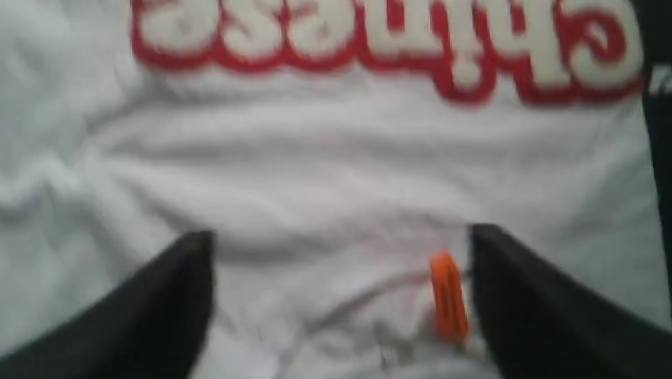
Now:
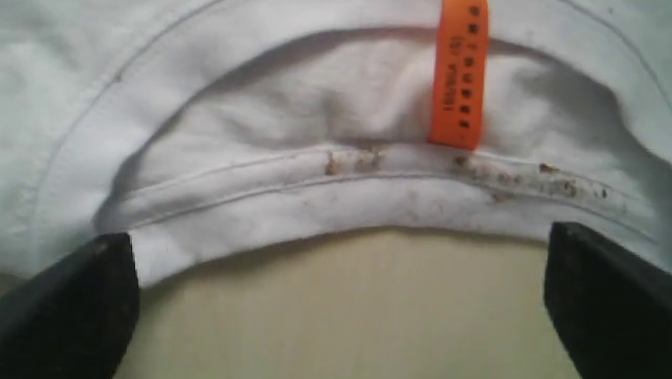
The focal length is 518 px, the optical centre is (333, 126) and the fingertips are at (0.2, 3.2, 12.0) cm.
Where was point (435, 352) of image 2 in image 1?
out of view
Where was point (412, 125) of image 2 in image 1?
[427, 329]
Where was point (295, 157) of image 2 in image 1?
[362, 362]
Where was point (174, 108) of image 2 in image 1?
[292, 346]
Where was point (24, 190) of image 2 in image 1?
out of view
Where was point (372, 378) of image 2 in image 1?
out of view
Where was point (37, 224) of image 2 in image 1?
out of view
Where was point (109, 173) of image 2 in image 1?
out of view
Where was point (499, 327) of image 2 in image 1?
out of view
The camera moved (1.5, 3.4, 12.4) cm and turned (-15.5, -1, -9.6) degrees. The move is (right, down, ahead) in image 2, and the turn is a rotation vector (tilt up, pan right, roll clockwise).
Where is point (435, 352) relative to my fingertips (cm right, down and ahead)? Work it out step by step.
In image 1: out of view, so can't triangulate
Depth by eye ≈ 16.5 cm
Right of the camera = (x − centre x) × depth / focal length = (435 − 333) × 16.5 / 518 = 3.2 cm
Down from the camera = (y − centre y) × depth / focal length = (352 − 126) × 16.5 / 518 = 7.2 cm
Offset = (right, down, depth) − fingertips = (3.2, 7.2, 16.5) − (0.2, 3.2, 12.0) = (3.0, 4.0, 4.5) cm
Is that point where the fingertips would close? no
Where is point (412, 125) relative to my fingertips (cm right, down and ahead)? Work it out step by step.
In image 1: (427, 329)
Lens distortion: small
Without the rotation = (427, 329) rotated by (15.5, 1, 9.6) degrees = (408, 193)
Parallax in y = 193 − 125 = 68 px
Pixels from centre = 193 − 126 = 67 px
Depth = (focal length × move down − pixels from centre × move ahead) / parallax = (518 × 3.4 − 67 × 12.4) / 68 = (1761.2 − 830.8) / 68 = 930.4 / 68 = 13.7 cm
Right of the camera = (x − centre x) × depth / focal length = (412 − 333) × 13.7 / 518 = 2.1 cm
Down from the camera = (y − centre y) × depth / focal length = (125 − 126) × 13.7 / 518 = 0.0 cm
Offset = (right, down, depth) − fingertips = (2.1, 0.0, 13.7) − (0.2, 3.2, 12.0) = (1.9, -3.2, 1.7) cm
Is that point where the fingertips would close? no
